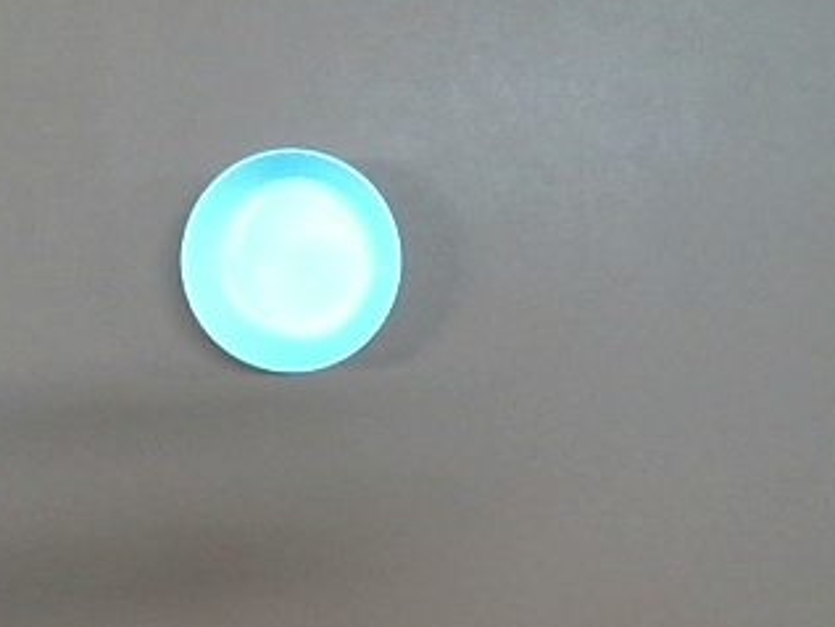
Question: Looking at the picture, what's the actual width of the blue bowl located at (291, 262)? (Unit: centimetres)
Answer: 12.4

